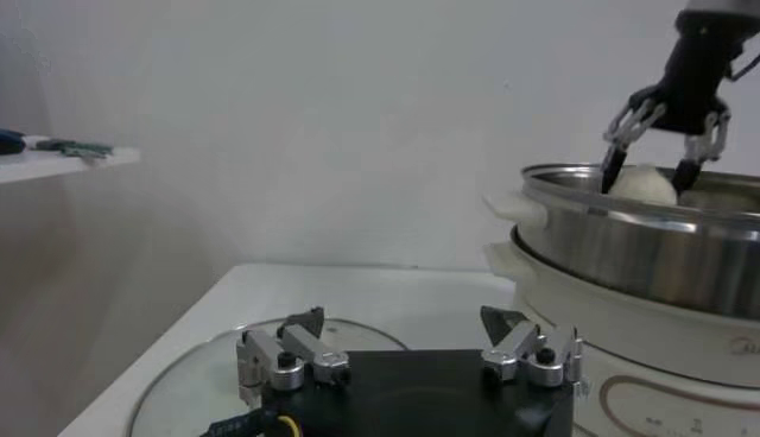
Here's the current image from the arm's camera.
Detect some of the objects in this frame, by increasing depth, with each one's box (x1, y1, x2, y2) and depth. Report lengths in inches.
white electric steamer pot: [486, 164, 760, 437]; 11.0 in
dark blue object: [0, 129, 25, 156]; 17.9 in
green object: [36, 139, 114, 159]; 19.0 in

